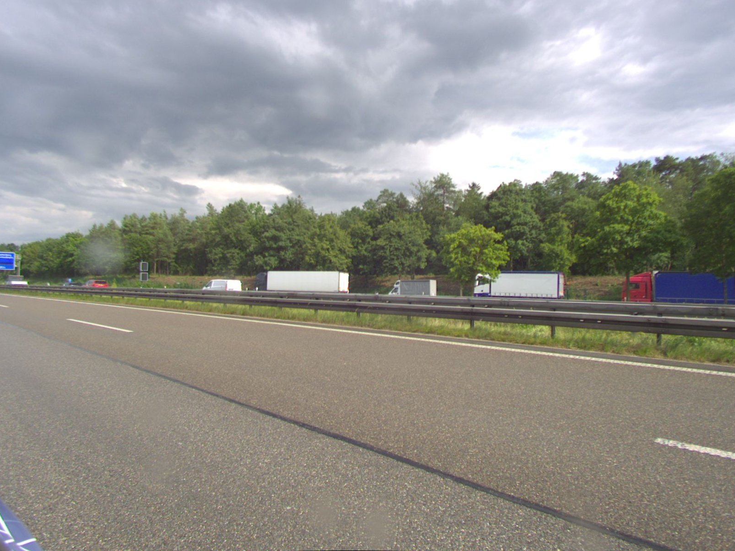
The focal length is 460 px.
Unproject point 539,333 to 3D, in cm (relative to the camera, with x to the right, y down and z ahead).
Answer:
(403, 132, 1091)

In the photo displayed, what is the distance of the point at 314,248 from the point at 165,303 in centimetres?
5155

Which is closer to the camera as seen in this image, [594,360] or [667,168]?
[594,360]

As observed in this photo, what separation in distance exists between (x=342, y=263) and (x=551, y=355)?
65.2 m

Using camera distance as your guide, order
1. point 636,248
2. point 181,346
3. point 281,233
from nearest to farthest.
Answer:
point 181,346 → point 636,248 → point 281,233

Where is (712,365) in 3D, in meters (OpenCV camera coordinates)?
(5.70, 1.45, 7.79)

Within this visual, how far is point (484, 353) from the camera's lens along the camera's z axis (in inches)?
351

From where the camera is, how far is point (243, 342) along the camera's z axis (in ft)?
34.7

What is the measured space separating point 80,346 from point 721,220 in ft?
124

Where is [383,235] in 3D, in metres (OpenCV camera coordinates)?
(2.43, -6.12, 71.37)

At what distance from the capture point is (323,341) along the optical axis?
10.7 metres

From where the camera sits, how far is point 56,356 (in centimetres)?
870

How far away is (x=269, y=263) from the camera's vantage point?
75.9 m

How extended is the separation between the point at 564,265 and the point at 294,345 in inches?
2371

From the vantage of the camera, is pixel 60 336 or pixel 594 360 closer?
pixel 594 360

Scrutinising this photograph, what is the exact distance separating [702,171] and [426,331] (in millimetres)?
81766

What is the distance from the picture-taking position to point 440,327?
12503 millimetres

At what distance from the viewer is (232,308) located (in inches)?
750

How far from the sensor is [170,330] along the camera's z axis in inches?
523

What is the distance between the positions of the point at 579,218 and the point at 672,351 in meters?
66.5

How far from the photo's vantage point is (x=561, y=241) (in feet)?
211

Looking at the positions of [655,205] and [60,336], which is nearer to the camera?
[60,336]

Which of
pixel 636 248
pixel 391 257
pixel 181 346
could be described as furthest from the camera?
pixel 391 257
